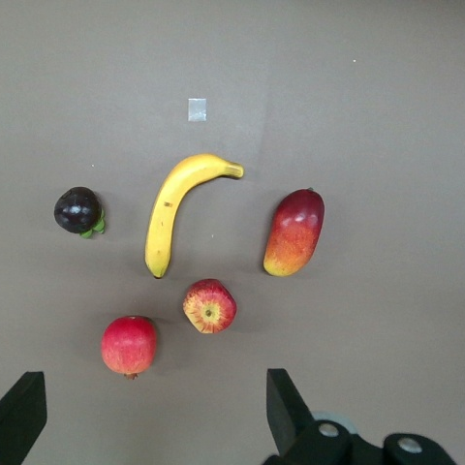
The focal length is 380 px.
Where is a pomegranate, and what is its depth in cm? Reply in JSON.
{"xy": [128, 339], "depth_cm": 49.2}
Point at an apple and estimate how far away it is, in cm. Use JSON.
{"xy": [210, 307], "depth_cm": 48.4}
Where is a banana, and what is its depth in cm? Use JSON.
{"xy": [195, 170], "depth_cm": 48.2}
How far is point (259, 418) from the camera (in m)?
0.567
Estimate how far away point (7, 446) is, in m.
0.118
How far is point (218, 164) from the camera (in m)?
0.483
